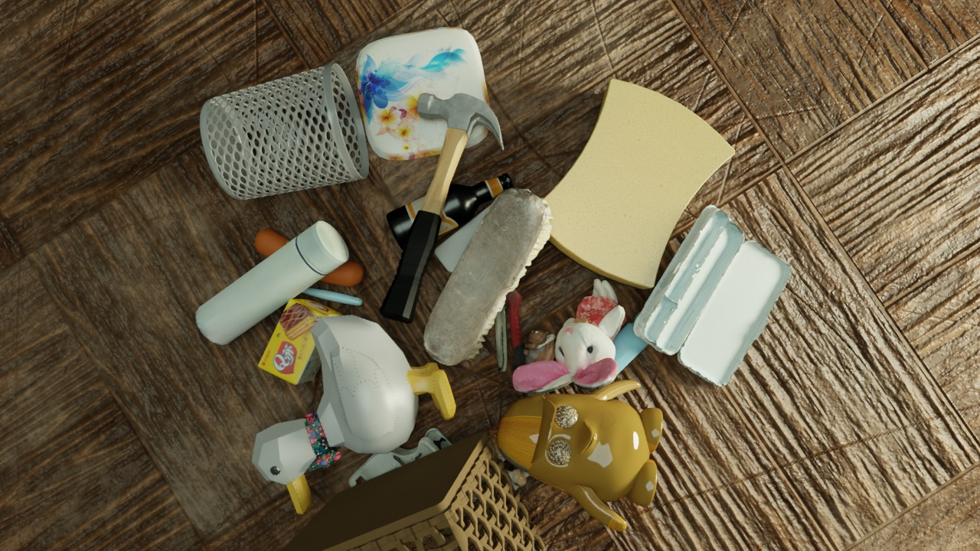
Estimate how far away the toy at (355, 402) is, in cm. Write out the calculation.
Opposite edges: (262, 476), (437, 364)
Real size parallel to the image plane ≈ 27.5 cm
Size in the image = √((437 - 262)² + (476 - 364)²) = 208 px
Focal length ≈ 700 px
Depth = focal length × real size / size in the image = 700 × 27.5 / 208 = 92.5 cm
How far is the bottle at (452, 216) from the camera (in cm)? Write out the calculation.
Opposite edges: (392, 232), (512, 182)
Real size parallel to the image plane ≈ 18.5 cm
Size in the image = √((512 - 392)² + (232 - 182)²) = 130 px
Depth = focal length × real size / size in the image = 700 × 18.5 / 130 = 99.6 cm
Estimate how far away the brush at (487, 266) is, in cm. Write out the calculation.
Opposite edges: (528, 189), (427, 352)
Real size parallel to the image plane ≈ 25.9 cm
Size in the image = √((528 - 427)² + (352 - 189)²) = 192 px
Depth = focal length × real size / size in the image = 700 × 25.9 / 192 = 94.4 cm
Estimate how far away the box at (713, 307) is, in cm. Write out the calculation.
Opposite edges: (728, 215), (646, 344)
Real size parallel to the image plane ≈ 21.1 cm
Size in the image = √((728 - 646)² + (344 - 215)²) = 153 px
Depth = focal length × real size / size in the image = 700 × 21.1 / 153 = 96.5 cm
